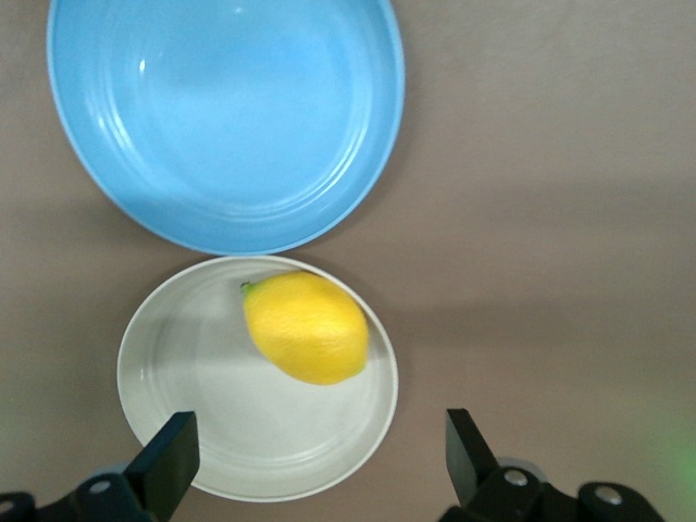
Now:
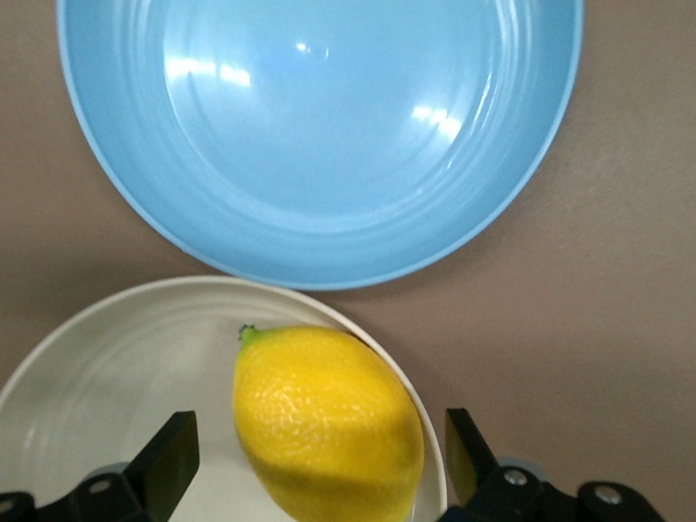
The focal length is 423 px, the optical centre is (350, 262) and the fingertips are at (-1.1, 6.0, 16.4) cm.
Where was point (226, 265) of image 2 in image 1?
[220, 250]
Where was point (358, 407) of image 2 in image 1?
[315, 315]
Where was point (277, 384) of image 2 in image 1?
[268, 313]
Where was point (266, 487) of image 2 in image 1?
[280, 368]
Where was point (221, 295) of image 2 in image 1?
[223, 267]
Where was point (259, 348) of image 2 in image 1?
[253, 296]
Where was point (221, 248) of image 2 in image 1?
[213, 240]
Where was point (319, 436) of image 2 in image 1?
[298, 336]
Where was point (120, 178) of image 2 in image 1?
[133, 212]
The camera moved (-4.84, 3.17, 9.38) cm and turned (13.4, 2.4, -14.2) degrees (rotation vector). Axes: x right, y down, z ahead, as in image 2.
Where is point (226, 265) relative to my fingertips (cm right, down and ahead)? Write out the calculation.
In image 1: (220, 250)
Lens distortion: small
With the camera's turn undone = (220, 250) rotated by (-13.4, -2.4, 14.2) degrees = (193, 315)
Disparity in y = 315 - 265 = 50 px
Pixels from centre = 315 - 262 = 53 px
Depth = (focal length × move down - pixels from centre × move ahead) / disparity = (423 × 3.17 - 53 × 9.38) / 50 = (1340.91 - 497.14) / 50 = 843.77 / 50 = 16.9 cm
Right of the camera = (x - centre x) × depth / focal length = (226 - 350) × 16.9 / 423 = -5.0 cm
Down from the camera = (y - centre y) × depth / focal length = (265 - 262) × 16.9 / 423 = 0.1 cm
Offset = (right, down, depth) - fingertips = (-5.0, 0.1, 16.9) - (-1.1, 6.0, 16.4) = (-3.9, -5.9, 0.5) cm
Between the fingers? no
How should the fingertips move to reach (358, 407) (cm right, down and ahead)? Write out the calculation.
In image 1: (315, 315)
Lens distortion: small
With the camera's turn undone = (315, 315) rotated by (-13.4, -2.4, 14.2) degrees = (269, 407)
Disparity in x = 269 - 358 = -89 px
Pixels from centre = 269 - 350 = -81 px
Depth = (focal length × move right - pixels from centre × move ahead) / disparity = (423 × (-4.84) - (-81) × 9.38) / (-89) = (-2047.32 - (-759.78)) / (-89) = -1287.54 / (-89) = 14.5 cm
Right of the camera = (x - centre x) × depth / focal length = (358 - 350) × 14.5 / 423 = 0.3 cm
Down from the camera = (y - centre y) × depth / focal length = (407 - 262) × 14.5 / 423 = 5.0 cm
Offset = (right, down, depth) - fingertips = (0.3, 5.0, 14.5) - (-1.1, 6.0, 16.4) = (1.4, -1.0, -1.9) cm
Between the fingers? maybe
